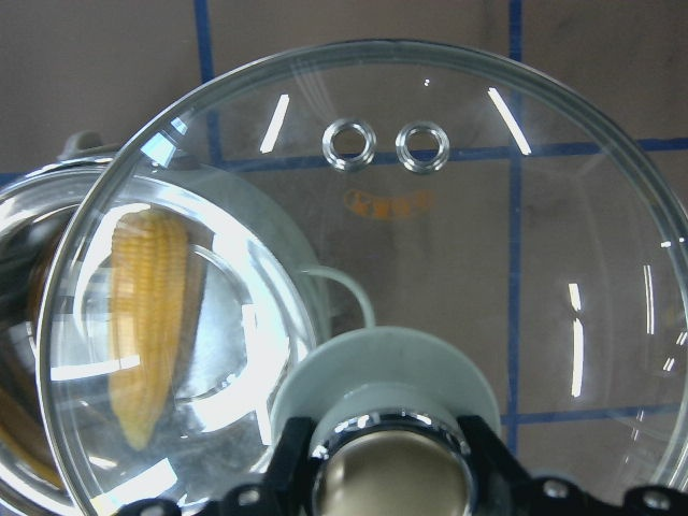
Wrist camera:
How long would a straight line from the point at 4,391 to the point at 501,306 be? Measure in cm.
Looks like 38.4 cm.
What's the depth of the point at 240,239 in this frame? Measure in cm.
It's about 25.0 cm away.
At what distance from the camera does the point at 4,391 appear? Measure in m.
0.342 m from the camera.
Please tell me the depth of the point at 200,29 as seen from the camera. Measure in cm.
The depth is 38.2 cm.
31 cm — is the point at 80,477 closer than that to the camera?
Yes
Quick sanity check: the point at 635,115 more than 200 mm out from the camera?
Yes
